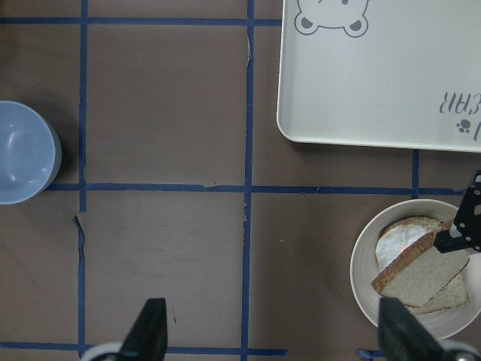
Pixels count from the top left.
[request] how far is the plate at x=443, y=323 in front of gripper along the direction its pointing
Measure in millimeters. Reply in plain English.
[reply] Measured along the approach axis, the fingertips are short of the plate at x=443, y=323 by 313 mm.
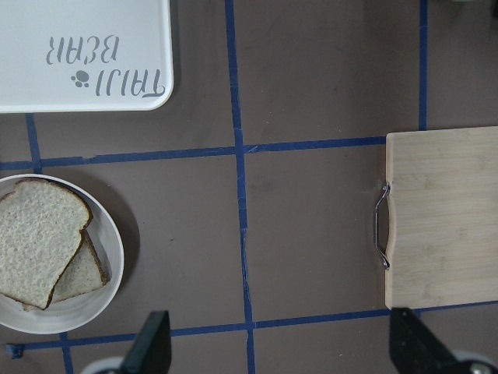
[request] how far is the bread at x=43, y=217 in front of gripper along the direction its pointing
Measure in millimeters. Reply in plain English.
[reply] Measured along the approach axis, the fingertips are short of the bread at x=43, y=217 by 255 mm.
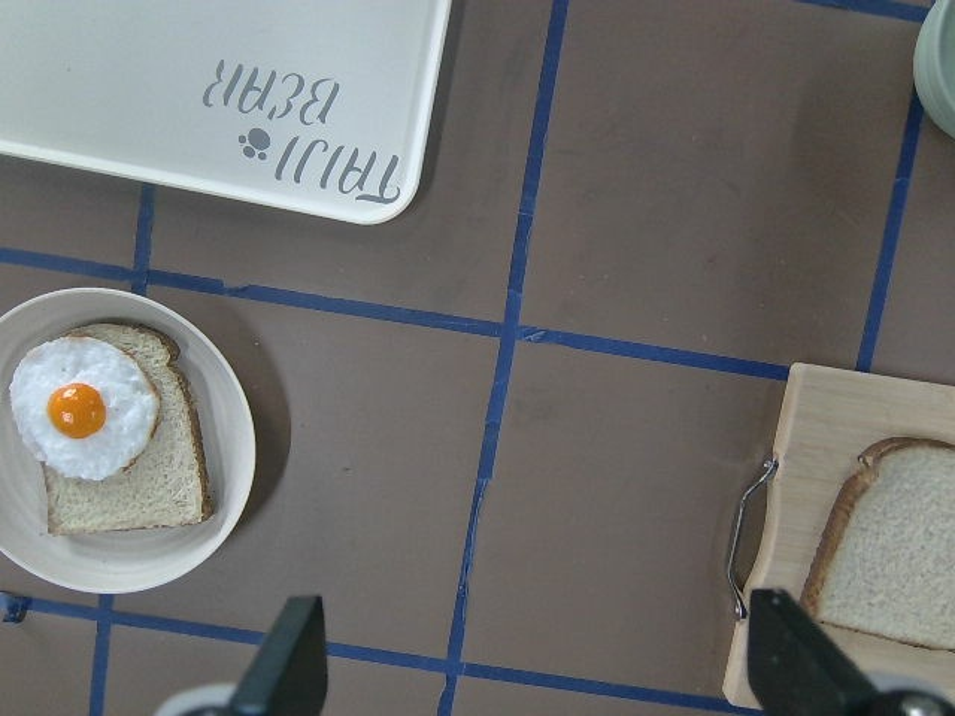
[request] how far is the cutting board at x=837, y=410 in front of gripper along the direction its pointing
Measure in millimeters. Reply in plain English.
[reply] Measured along the approach axis, the fingertips are short of the cutting board at x=837, y=410 by 292 mm.
